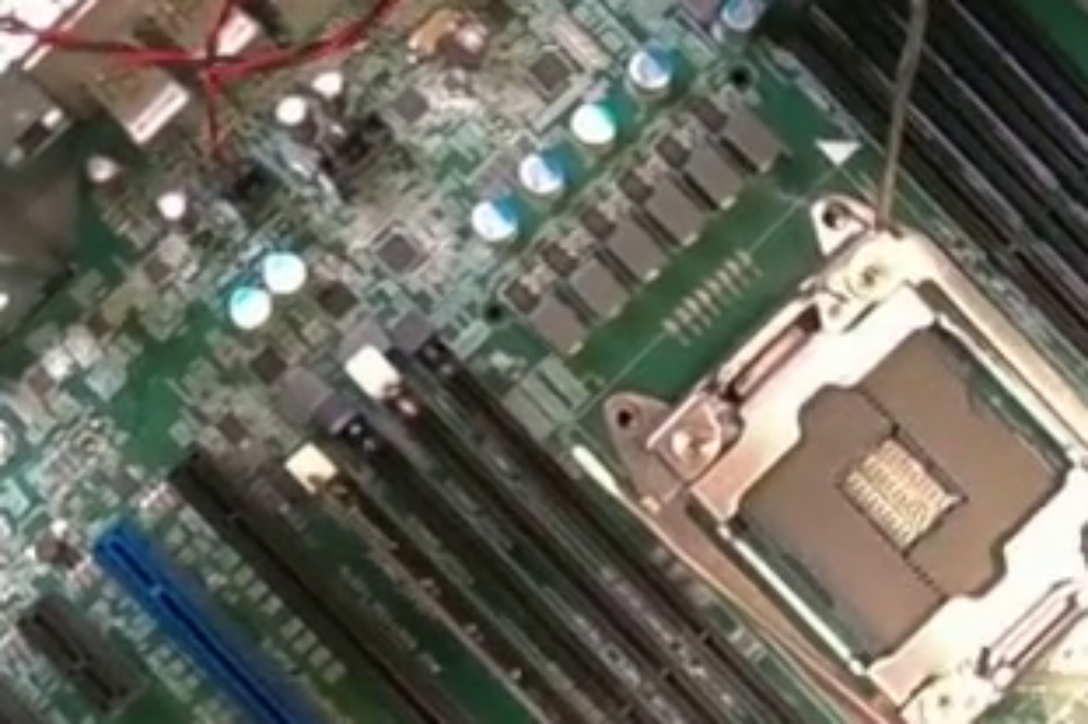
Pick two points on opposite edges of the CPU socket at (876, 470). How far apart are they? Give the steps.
Real span ≈ 8.3 cm
Endpoints: (745, 339), (1052, 646)
Span in the image = √((1052 − 745)² + (646 − 339)²) = 434 px
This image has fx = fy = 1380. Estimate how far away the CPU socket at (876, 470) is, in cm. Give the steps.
Depth = focal length × real span / span in the image = 1380 × 8.3 / 434 = 26.4 cm
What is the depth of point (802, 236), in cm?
26.8
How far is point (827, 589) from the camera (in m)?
0.266
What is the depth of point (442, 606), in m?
0.267
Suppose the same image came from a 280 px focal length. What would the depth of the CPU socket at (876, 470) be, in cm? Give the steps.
Depth = focal length × real span / span in the image = 280 × 8.3 / 434 = 5.4 cm
